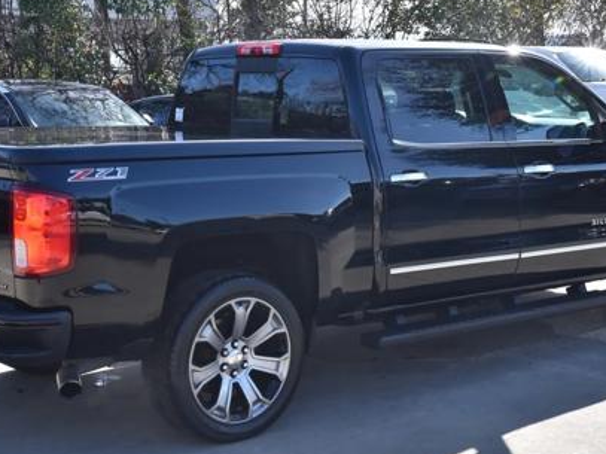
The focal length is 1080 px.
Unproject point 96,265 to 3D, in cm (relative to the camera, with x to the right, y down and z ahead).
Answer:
(-87, 16, 454)

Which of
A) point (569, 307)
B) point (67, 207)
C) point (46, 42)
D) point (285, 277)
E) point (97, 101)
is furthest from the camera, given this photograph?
point (46, 42)

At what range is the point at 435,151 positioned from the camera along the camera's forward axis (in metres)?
5.74

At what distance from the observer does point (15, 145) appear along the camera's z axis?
15.2ft

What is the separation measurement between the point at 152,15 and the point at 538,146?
12620mm

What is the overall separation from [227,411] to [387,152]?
1.55 metres

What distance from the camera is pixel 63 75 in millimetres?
16854

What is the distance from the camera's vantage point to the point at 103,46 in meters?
17.5

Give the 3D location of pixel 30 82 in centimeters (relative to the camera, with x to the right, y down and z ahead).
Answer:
(-307, -163, 1213)

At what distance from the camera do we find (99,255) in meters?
4.53

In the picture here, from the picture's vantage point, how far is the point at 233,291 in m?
4.98

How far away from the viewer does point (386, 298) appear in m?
5.66

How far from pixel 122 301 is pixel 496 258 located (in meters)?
2.33

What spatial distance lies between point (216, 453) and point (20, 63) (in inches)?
516

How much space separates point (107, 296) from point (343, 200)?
132 centimetres

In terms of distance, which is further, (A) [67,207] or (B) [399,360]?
(B) [399,360]

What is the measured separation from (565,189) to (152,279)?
2.76m

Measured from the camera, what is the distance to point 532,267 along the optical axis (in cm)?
626

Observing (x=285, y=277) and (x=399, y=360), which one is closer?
(x=285, y=277)

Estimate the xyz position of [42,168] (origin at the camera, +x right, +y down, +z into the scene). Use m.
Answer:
(-1.07, -0.24, 4.40)

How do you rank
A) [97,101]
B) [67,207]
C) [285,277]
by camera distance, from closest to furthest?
[67,207], [285,277], [97,101]

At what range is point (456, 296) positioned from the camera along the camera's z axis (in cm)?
598
